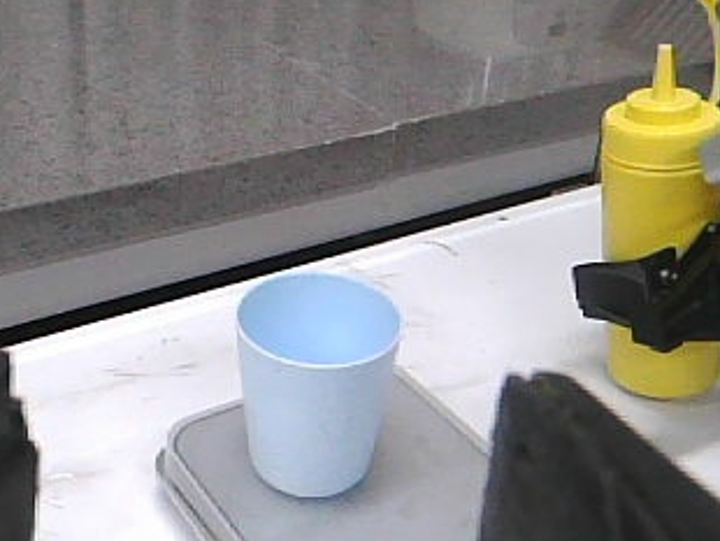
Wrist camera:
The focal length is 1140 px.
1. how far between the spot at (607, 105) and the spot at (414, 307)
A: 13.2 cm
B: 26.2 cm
B
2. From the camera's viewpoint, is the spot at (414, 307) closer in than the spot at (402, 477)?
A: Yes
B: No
B
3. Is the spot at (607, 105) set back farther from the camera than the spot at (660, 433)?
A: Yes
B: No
A
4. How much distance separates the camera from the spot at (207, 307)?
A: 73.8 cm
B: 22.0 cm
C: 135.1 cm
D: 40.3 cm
A
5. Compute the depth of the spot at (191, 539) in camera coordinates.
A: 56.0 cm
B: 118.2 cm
A
